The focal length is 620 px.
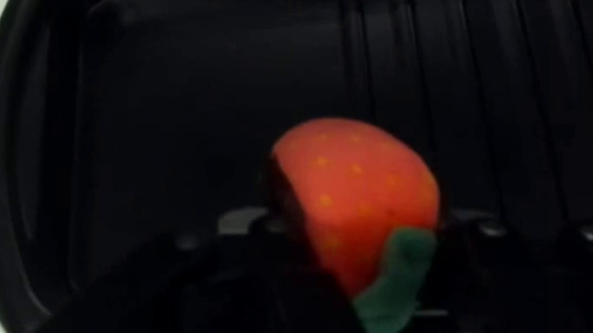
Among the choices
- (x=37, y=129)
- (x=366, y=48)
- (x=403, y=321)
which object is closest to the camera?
(x=403, y=321)

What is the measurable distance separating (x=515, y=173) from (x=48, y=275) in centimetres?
14.9

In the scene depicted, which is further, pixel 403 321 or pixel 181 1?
pixel 181 1

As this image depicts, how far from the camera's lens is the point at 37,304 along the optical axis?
0.175m

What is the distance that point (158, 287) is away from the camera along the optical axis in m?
0.106

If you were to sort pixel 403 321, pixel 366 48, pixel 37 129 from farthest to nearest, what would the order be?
1. pixel 366 48
2. pixel 37 129
3. pixel 403 321

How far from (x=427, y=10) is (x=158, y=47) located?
0.097 meters

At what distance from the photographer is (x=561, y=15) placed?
0.218m

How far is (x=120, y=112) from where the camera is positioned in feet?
0.720

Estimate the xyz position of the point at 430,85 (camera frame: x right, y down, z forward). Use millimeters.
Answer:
(44, -27, 215)

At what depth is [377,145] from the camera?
148mm

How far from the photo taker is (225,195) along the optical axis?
0.210 m

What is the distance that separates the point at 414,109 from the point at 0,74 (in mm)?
138

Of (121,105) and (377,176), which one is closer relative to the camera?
(377,176)

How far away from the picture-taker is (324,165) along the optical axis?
0.464 feet

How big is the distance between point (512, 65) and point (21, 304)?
0.171 metres

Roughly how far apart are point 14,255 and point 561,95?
17.7 cm

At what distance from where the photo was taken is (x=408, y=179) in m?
0.143

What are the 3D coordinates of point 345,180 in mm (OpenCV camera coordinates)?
(10, 3, 138)

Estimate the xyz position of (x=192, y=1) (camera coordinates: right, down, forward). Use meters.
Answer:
(-0.039, -0.062, 0.228)

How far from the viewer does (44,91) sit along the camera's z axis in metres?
0.203

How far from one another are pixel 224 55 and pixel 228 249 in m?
0.111
